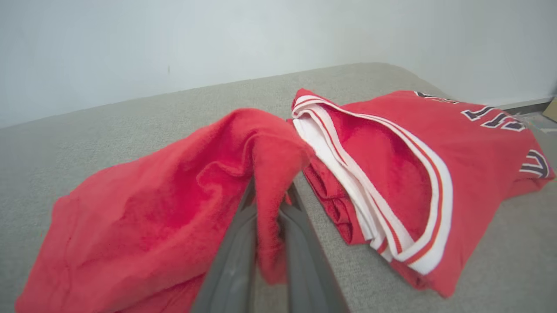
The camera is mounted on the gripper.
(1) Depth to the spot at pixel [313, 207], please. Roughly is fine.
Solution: From where the picture was taken, the spot at pixel [313, 207] is about 17 cm away.
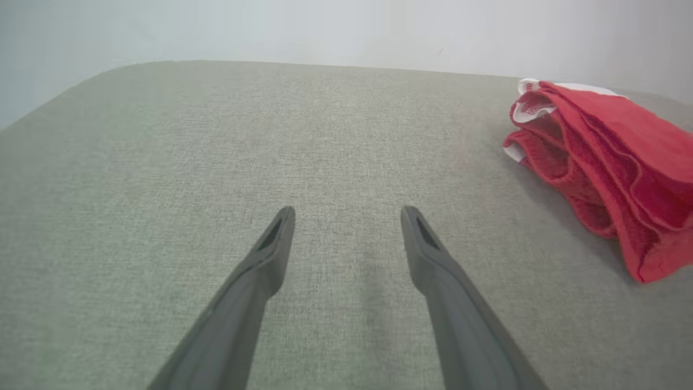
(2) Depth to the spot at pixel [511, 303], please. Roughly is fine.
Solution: From where the picture was taken, the spot at pixel [511, 303] is about 15 cm away.
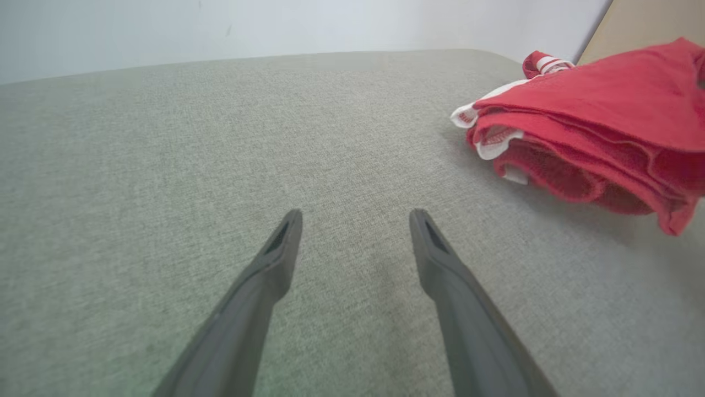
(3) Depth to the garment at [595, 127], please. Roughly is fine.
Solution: From where the picture was taken, the garment at [595, 127] is about 14 cm away.
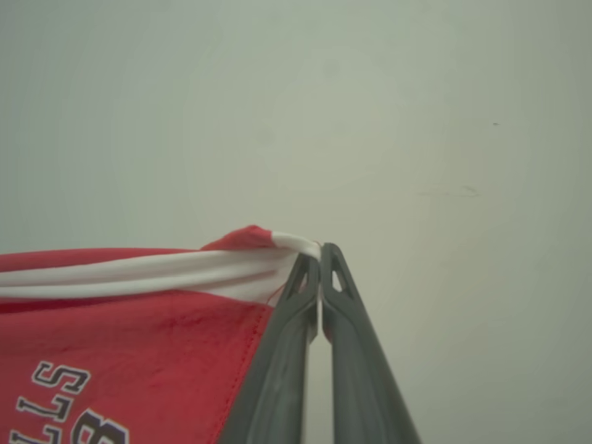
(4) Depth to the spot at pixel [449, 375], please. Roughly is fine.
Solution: From where the picture was taken, the spot at pixel [449, 375] is about 42 cm away.
